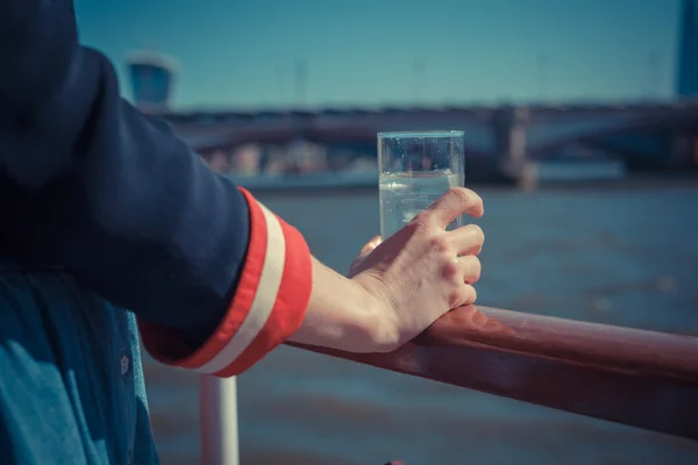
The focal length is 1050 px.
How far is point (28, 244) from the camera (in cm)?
67.0
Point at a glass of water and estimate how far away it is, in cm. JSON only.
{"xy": [417, 173], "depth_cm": 94.2}
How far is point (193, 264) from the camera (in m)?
0.686
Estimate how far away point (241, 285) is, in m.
0.701
